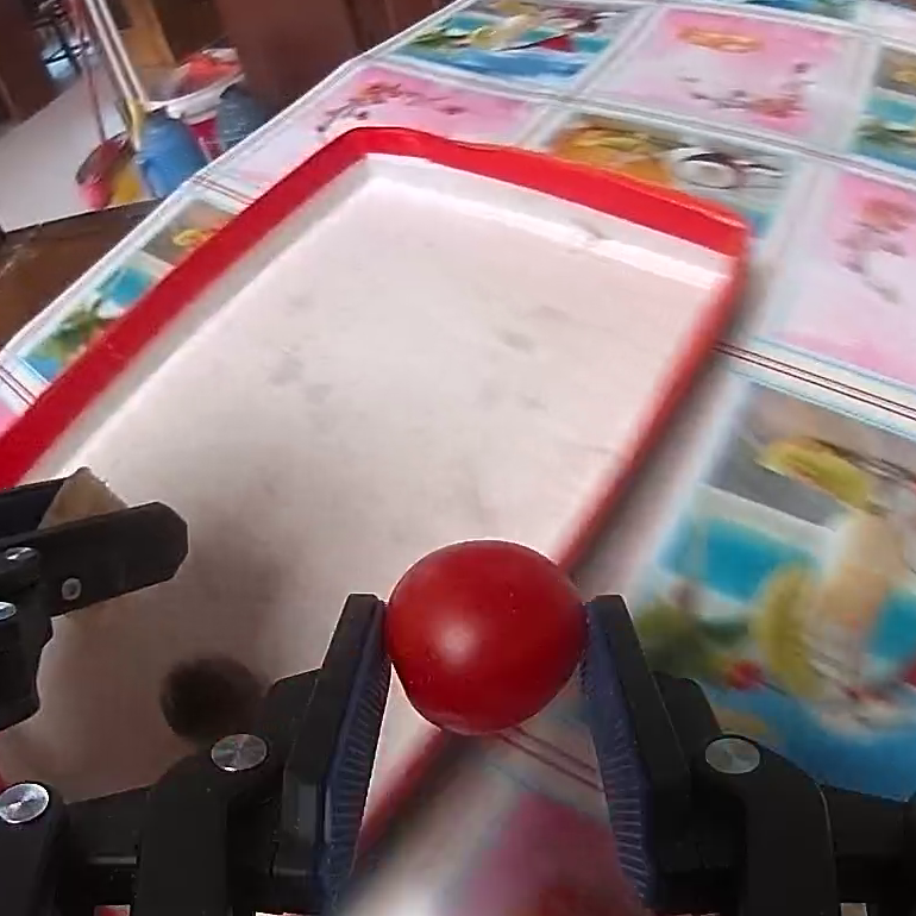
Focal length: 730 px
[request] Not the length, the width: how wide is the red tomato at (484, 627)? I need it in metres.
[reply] ~0.030 metres
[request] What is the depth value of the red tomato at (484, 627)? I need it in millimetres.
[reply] ~105 millimetres
